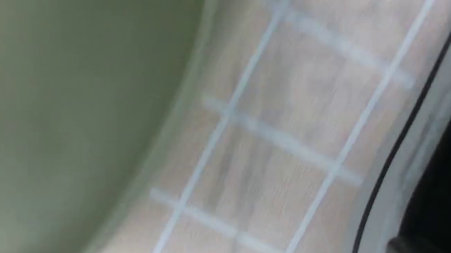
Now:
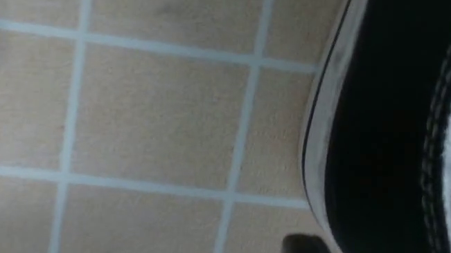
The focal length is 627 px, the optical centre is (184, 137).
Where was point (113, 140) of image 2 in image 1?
out of view
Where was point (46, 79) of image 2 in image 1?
out of view
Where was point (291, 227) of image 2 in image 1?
out of view
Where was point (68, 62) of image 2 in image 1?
out of view
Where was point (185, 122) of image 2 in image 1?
out of view
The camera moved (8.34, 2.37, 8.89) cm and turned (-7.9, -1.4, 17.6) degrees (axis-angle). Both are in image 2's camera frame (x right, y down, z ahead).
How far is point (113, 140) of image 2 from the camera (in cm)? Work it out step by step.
In image 1: out of view, so can't triangulate
Depth by eye: about 17.9 cm
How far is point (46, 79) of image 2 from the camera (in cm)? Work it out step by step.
In image 1: out of view, so can't triangulate
Depth by eye: about 17.3 cm
